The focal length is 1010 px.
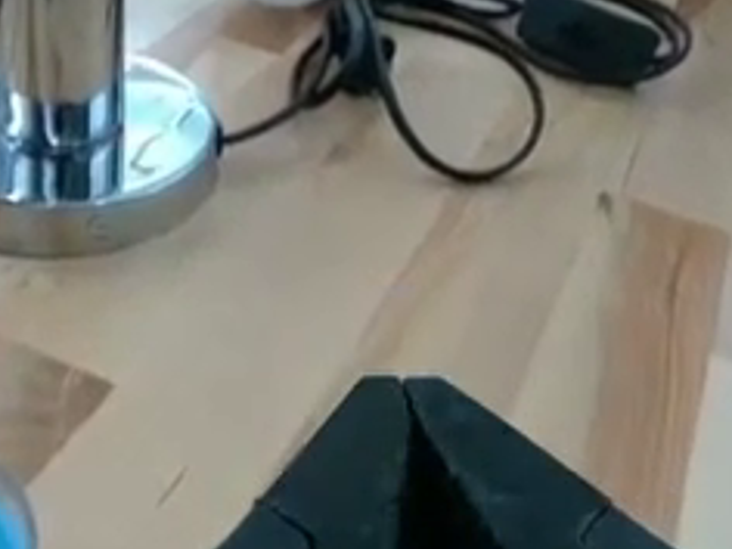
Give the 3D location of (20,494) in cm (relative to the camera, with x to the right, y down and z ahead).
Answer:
(-6.3, 4.0, 18.0)

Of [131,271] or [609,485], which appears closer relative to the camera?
[609,485]

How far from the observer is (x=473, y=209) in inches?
13.45

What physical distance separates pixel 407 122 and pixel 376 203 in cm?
5.6

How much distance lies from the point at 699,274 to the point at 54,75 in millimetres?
213

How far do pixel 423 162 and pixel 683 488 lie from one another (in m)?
0.149

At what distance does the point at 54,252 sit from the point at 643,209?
202mm

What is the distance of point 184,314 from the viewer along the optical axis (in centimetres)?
27.7

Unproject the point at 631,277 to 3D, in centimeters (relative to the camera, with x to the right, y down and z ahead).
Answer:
(8.4, 0.1, 32.6)

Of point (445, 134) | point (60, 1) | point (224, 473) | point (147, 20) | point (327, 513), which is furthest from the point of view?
point (147, 20)

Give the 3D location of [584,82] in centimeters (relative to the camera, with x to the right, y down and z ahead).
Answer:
(9.2, -8.2, 43.0)

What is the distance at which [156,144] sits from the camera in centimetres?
31.0

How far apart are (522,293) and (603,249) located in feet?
0.137

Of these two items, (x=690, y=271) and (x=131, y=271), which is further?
(x=690, y=271)

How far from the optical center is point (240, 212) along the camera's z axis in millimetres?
318

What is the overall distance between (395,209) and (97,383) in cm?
12.3

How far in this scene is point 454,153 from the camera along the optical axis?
1.209 feet

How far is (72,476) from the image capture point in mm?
229

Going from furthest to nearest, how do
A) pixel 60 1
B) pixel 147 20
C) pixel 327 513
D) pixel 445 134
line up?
pixel 147 20 > pixel 445 134 > pixel 60 1 > pixel 327 513

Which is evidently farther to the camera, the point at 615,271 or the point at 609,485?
the point at 615,271

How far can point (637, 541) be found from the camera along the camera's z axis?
70 millimetres

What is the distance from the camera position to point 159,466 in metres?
0.236

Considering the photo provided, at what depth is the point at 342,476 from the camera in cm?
8.0
